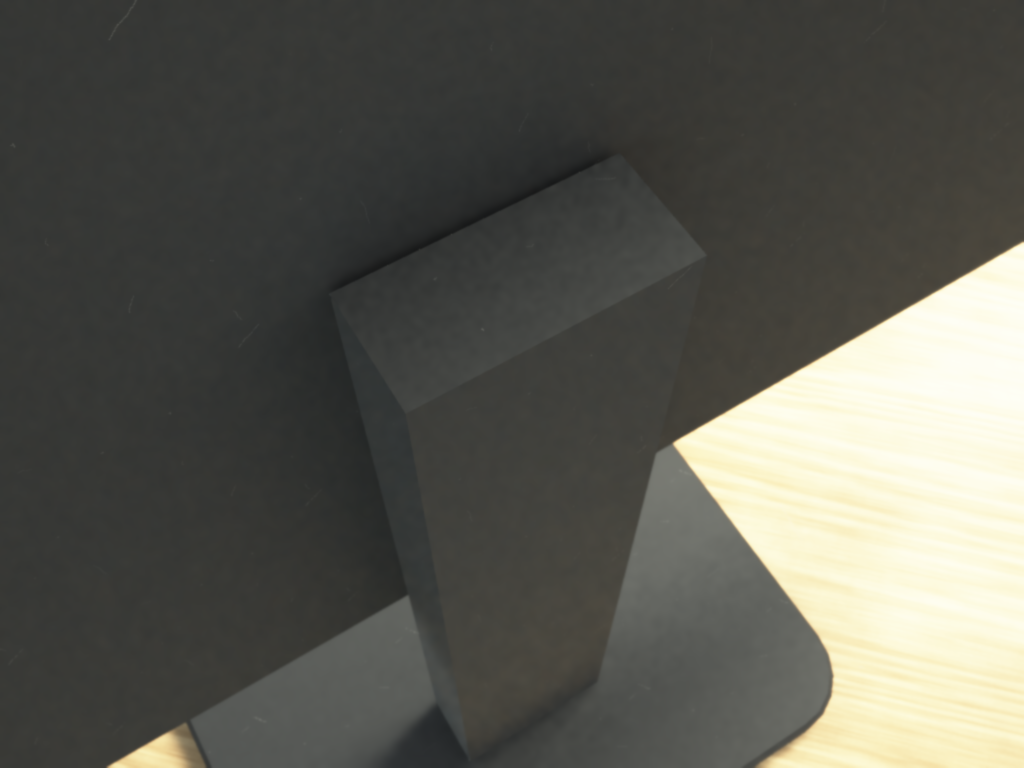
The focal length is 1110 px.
<question>How far from the camera would you say the spot at pixel (594, 659) is? Reply in plain English.</question>
<answer>0.377 m or so.</answer>
<question>Say the depth of the spot at pixel (1012, 757). Reply in plain English.</question>
<answer>Somewhere near 0.409 m.</answer>
<question>How long would a straight line from the spot at pixel (594, 659) to the spot at pixel (1012, 757) be? Reply in plain English.</question>
<answer>I get 0.166 m.</answer>
